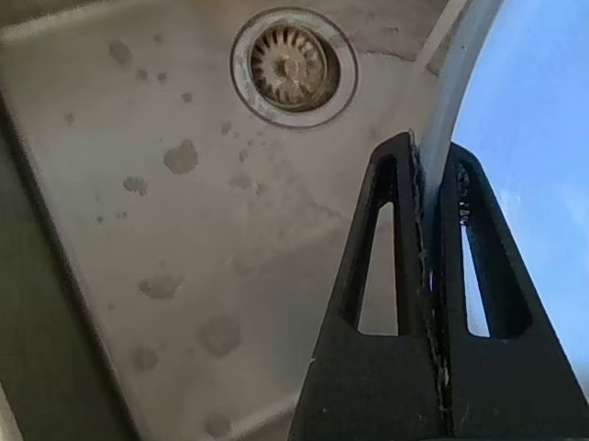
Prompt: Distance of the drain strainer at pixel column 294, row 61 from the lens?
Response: It's about 57.1 cm away.

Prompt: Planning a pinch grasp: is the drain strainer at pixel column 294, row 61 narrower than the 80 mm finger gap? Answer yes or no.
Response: No.

